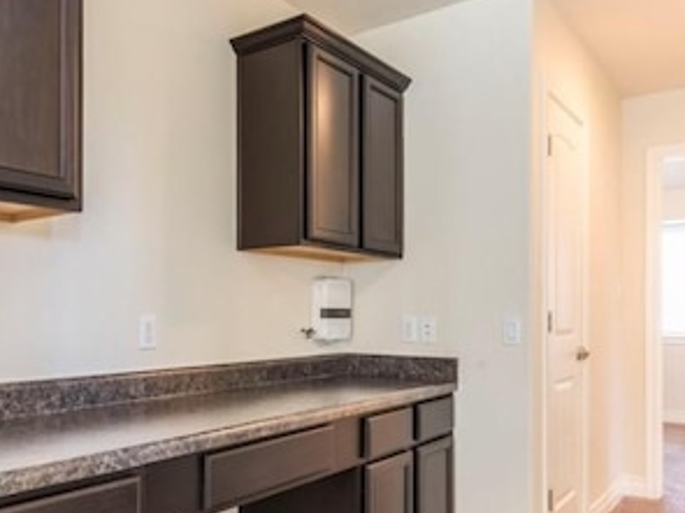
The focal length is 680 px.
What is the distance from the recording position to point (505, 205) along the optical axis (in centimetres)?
302

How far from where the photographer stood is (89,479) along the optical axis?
1.42 meters

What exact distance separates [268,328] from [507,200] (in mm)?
1163

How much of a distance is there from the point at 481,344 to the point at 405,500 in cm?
76

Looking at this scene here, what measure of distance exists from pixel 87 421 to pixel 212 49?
1.57 m

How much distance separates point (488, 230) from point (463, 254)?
152mm

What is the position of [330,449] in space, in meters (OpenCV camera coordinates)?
(-0.04, 0.65, 2.26)

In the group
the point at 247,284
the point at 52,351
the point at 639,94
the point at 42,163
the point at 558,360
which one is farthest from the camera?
the point at 639,94

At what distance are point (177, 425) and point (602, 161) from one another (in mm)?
3234

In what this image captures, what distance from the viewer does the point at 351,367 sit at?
331cm

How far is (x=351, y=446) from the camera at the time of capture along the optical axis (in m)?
2.37

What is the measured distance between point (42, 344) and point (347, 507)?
1.21 m

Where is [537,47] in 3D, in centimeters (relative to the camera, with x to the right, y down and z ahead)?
(82, -89, 307)

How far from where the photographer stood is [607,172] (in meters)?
4.29

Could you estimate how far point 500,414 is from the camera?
2.96 meters

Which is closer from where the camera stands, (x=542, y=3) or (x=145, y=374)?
(x=145, y=374)

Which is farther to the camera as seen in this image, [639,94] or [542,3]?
[639,94]

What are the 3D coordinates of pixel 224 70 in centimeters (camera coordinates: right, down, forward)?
(-49, -74, 278)

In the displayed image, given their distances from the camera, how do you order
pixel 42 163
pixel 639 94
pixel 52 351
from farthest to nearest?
pixel 639 94 → pixel 52 351 → pixel 42 163

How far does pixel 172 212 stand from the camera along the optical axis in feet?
8.16

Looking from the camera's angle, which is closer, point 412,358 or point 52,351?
point 52,351

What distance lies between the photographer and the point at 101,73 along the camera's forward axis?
225 cm

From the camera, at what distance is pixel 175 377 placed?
7.91 feet
